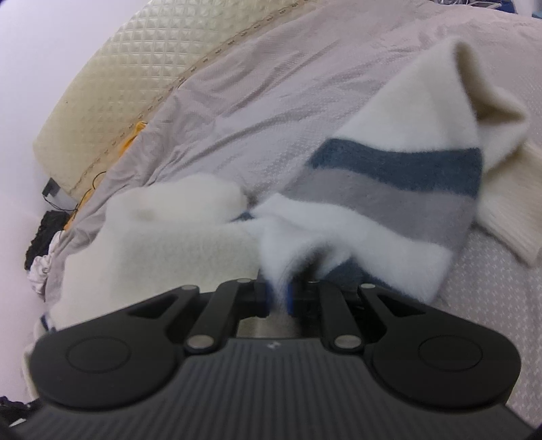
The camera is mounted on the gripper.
(1) Measured from the camera, is the point at (231, 112) farther than the point at (106, 38)? (Y/N)
Solution: N
(2) How far do you reckon the point at (252, 151) is from the point at (192, 119) (inches)?
Solution: 13.1 inches
(3) Please tell me whether the point at (150, 172) or the point at (83, 111) is farther from the camera.
Solution: The point at (83, 111)
(4) depth from camera for the point at (364, 94)
Give it in inches.
Solution: 12.1 inches
(5) the depth at the point at (252, 151) (inches)?
Solution: 14.3 inches
(6) How far are the point at (231, 112) and the point at (364, 94) from each other (inches)?
Solution: 14.0 inches
